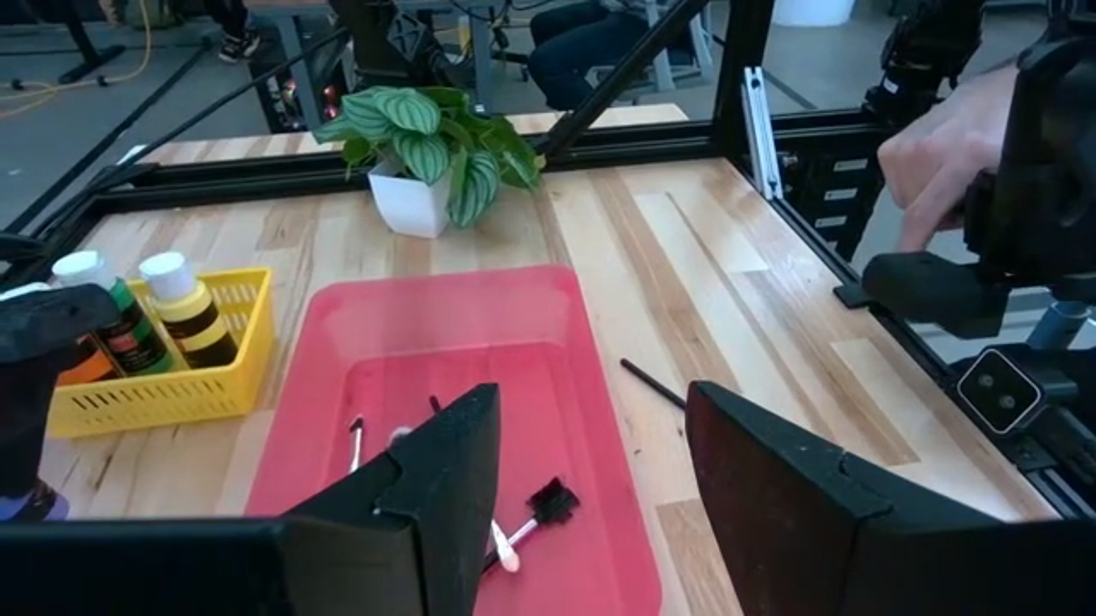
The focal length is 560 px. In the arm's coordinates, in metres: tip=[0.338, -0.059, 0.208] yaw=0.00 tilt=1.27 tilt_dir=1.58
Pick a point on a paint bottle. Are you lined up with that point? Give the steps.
Paint bottle: pixel (180, 300)
Where the gripper would land if it went straight down: below the picture
Gap right in the picture ≈ -0.264 m
Gap up in the picture ≈ 0.223 m
Picture right, in the arm's axes = (cos(yaw), sin(yaw)) = (cos(0.00), sin(0.00)) = (1.000, 0.000)
Picture up, in the arm's axes = (-sin(yaw), cos(yaw)) = (0.000, 1.000)
Move = gap right × picture right + gap up × picture up = -0.264 × (1.000, 0.000) + 0.223 × (0.000, 1.000) = (-0.264, 0.223) m
New position = tip + move = (0.338, -0.059) + (-0.264, 0.223) = (0.074, 0.164) m
Length of the move = √((-0.264)² + 0.223²) = 0.346 m
Lined up (within 0.02 m)? 0.346 ≥ 0.02, so no
